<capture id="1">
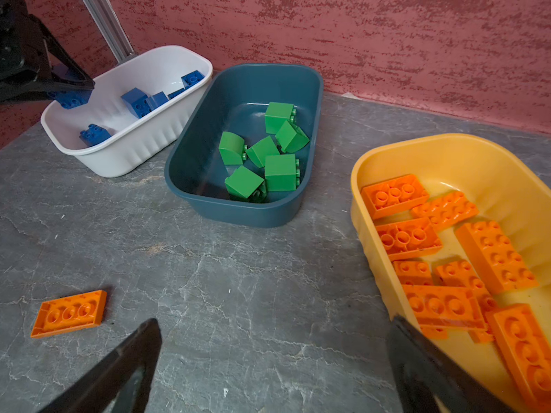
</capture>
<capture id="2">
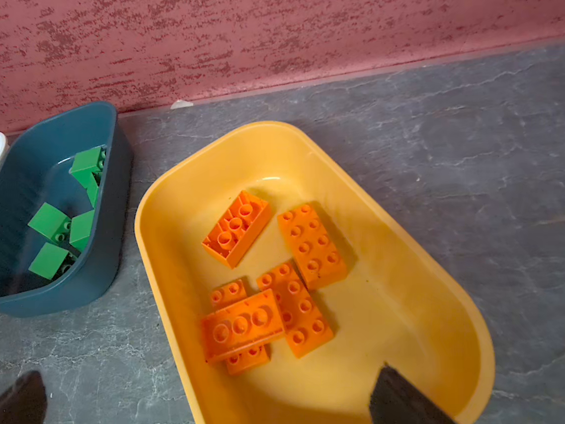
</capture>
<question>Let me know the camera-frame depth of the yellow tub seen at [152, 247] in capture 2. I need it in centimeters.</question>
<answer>27.0 cm</answer>
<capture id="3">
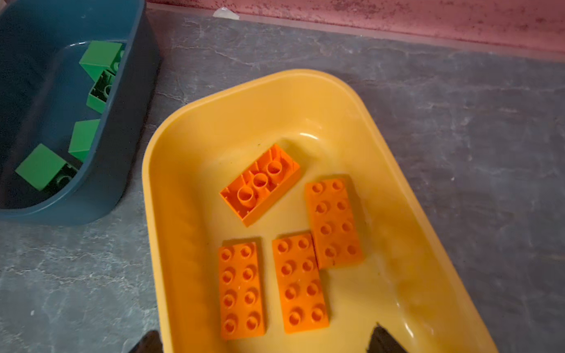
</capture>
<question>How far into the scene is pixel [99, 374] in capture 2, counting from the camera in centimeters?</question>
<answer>27.2 cm</answer>
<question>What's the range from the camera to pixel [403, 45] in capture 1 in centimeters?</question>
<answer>33.9 cm</answer>
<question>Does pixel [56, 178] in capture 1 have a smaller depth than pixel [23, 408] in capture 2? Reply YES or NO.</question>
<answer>NO</answer>
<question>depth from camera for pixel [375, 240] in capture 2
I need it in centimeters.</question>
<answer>26.1 cm</answer>
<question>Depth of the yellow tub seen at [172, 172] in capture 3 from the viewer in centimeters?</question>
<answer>21.3 cm</answer>
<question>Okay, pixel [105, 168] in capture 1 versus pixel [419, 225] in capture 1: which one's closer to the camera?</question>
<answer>pixel [419, 225] in capture 1</answer>
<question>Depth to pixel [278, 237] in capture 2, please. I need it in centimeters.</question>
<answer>31.4 cm</answer>
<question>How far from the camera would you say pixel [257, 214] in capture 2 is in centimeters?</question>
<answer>31.5 cm</answer>
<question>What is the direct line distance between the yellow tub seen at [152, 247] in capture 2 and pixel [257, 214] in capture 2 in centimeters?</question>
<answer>10.0 cm</answer>
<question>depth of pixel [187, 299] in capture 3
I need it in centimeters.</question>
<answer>17.5 cm</answer>
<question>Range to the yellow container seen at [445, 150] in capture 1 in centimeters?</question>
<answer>25.9 cm</answer>
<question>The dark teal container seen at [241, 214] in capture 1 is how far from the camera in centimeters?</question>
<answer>24.3 cm</answer>
